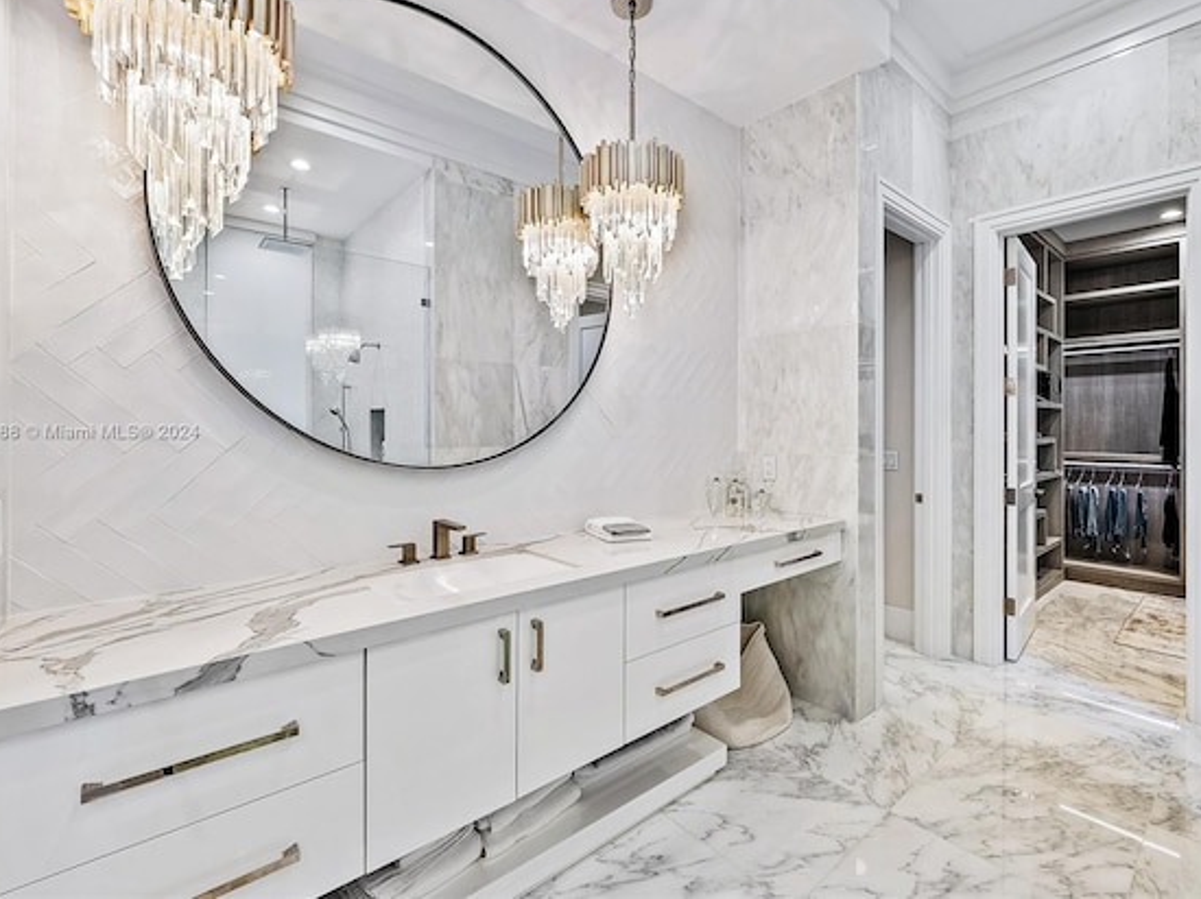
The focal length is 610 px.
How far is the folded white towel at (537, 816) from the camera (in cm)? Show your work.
Edge pixels: (481, 843), (579, 785)
Physical size ≈ 32.6 cm
Apparent size = √((579 − 481)² + (843 − 785)²) = 114 px
Distance = focal length × physical size / apparent size = 610 × 32.6 / 114 = 174.4 cm
